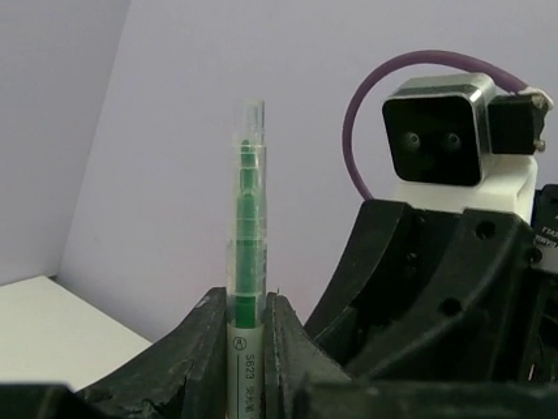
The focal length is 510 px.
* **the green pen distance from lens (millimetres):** 127
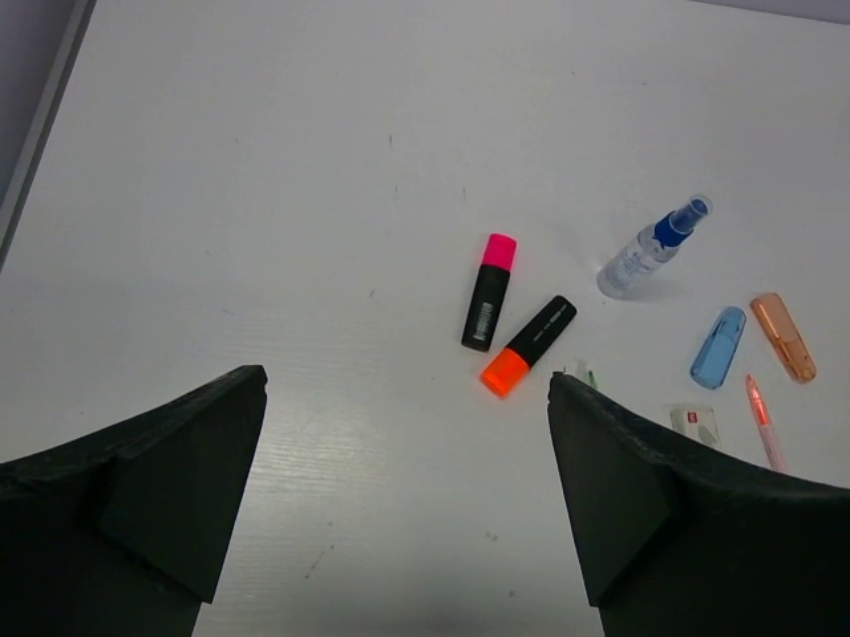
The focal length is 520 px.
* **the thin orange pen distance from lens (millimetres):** 446
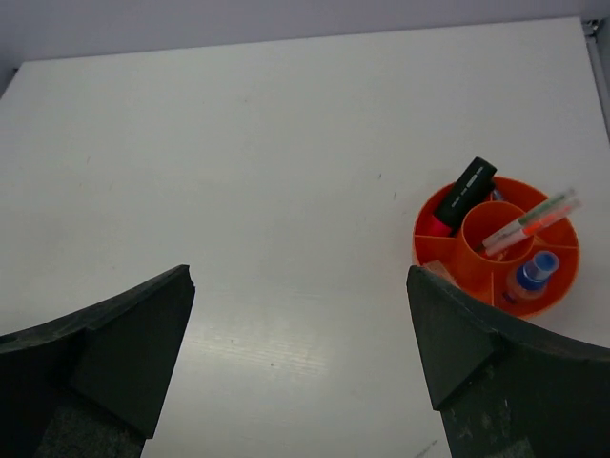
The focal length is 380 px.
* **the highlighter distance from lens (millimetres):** 364
